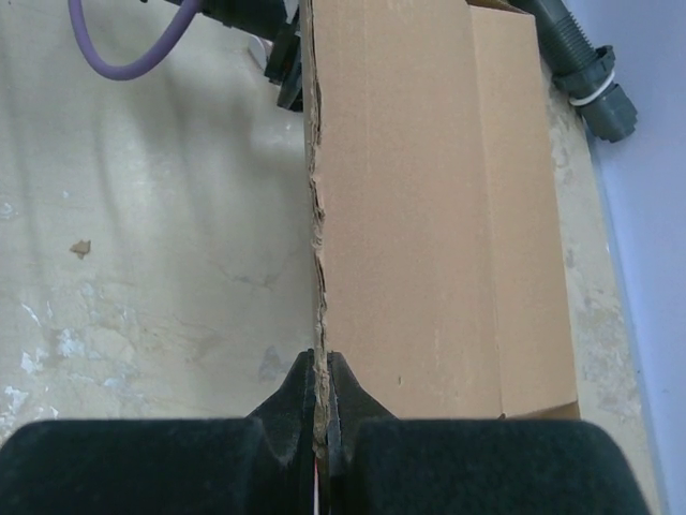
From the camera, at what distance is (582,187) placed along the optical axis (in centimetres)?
60.1

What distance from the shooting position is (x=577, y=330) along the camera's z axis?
0.56 m

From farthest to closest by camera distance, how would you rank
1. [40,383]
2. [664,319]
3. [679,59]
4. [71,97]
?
[664,319], [679,59], [71,97], [40,383]

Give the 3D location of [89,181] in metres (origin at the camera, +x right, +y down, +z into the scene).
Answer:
(-0.215, -0.064, 0.386)

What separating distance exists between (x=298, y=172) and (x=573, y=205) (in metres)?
0.36

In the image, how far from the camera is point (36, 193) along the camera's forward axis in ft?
1.21

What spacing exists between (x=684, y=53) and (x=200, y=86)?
1.762 feet

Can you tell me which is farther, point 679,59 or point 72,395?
point 679,59

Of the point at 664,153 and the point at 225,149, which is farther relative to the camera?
the point at 664,153

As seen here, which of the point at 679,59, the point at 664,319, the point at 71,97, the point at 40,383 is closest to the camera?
the point at 40,383

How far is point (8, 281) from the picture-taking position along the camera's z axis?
35.4cm

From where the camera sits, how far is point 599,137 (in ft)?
1.97

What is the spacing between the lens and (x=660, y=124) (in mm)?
568

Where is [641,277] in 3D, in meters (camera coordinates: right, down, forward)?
(0.385, 0.026, 0.608)

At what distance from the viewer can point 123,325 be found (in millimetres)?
382

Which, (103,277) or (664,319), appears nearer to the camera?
(103,277)

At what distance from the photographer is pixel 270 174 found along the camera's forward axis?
0.45 metres

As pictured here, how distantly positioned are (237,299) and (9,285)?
18.0 centimetres

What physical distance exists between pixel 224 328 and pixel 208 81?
0.763 feet

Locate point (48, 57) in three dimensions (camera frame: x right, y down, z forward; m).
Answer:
(-0.251, -0.171, 0.386)

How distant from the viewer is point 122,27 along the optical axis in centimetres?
41.2

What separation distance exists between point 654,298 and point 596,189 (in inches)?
6.15

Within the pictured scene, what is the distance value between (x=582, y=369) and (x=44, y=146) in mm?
608
